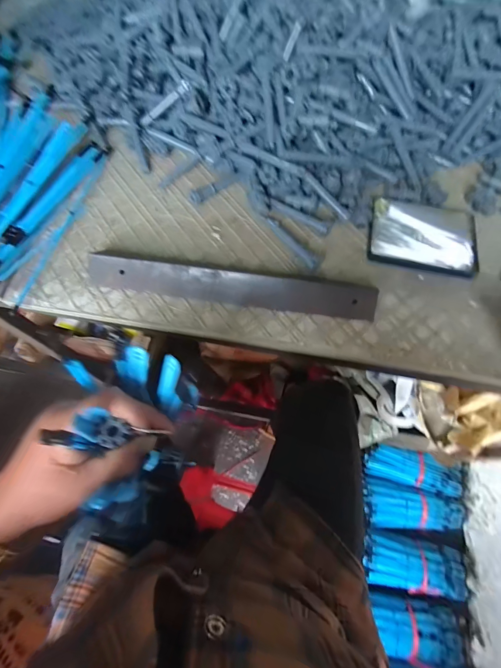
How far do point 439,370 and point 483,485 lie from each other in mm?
821

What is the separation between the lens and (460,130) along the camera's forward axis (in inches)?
17.53

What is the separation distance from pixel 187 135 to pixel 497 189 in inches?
16.32

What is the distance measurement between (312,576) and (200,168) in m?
0.522

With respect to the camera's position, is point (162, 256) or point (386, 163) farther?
point (386, 163)

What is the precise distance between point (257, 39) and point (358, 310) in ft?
1.236

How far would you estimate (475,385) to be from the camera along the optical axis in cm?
33.6

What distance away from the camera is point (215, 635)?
190mm

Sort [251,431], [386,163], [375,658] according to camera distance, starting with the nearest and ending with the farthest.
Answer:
[375,658] < [386,163] < [251,431]

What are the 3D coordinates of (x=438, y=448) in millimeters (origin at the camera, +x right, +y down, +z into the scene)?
(479, 292, 823)

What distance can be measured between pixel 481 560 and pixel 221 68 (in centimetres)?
124.3

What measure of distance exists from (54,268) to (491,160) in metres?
0.586

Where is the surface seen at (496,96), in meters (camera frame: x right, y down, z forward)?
(0.338, -0.325, 0.443)

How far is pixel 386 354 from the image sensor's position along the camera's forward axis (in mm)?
346

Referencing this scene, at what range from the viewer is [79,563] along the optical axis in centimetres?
38.5

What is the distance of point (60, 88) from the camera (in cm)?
44.7

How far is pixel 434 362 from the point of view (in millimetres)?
346

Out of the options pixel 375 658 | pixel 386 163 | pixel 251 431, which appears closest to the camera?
pixel 375 658

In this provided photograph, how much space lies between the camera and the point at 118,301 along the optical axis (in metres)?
0.358

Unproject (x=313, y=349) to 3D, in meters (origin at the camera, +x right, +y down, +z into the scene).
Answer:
(0.068, 0.017, 0.351)

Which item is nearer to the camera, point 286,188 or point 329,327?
point 329,327

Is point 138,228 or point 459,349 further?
point 138,228

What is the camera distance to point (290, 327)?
35.3cm
